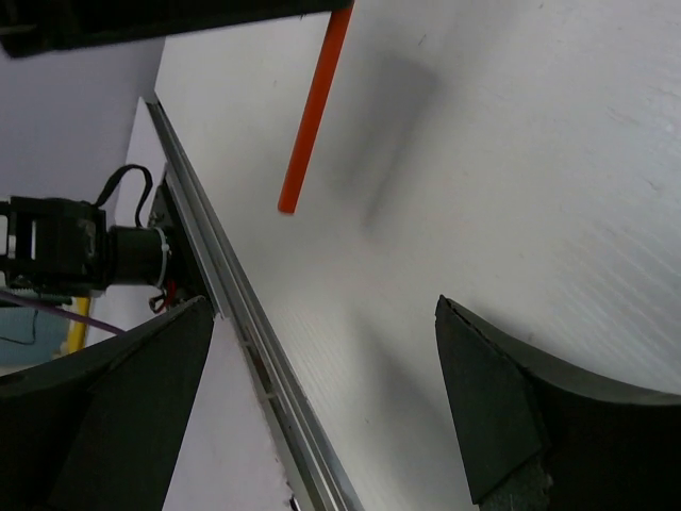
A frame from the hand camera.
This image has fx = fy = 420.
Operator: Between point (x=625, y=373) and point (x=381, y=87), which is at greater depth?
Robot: point (x=381, y=87)
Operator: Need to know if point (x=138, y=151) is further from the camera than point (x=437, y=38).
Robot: yep
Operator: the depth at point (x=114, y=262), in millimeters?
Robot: 398mm
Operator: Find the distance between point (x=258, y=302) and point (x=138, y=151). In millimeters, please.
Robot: 418mm
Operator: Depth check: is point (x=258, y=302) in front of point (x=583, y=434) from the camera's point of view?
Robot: nope
